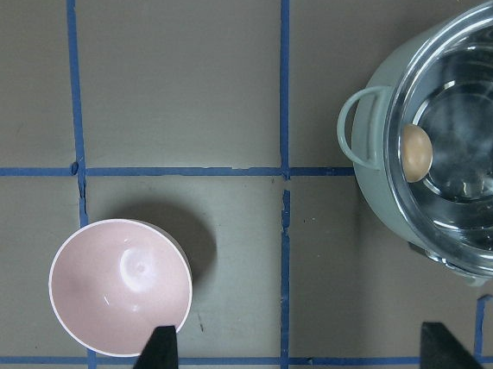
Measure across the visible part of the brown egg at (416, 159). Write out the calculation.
Actual size ~ 5.4 cm
Edges: (416, 126), (416, 181)
Size in pixels = 181 - 126 = 55 px
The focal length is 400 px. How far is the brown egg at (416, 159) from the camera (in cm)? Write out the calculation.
Distance = focal length * actual size / size in pixels = 400 * 5.4 / 55 = 39.3 cm
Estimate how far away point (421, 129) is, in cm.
39.6
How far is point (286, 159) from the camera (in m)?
0.465
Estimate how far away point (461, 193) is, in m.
0.431
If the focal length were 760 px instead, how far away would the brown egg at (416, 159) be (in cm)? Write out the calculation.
Distance = focal length * actual size / size in pixels = 760 * 5.4 / 55 = 74.6 cm
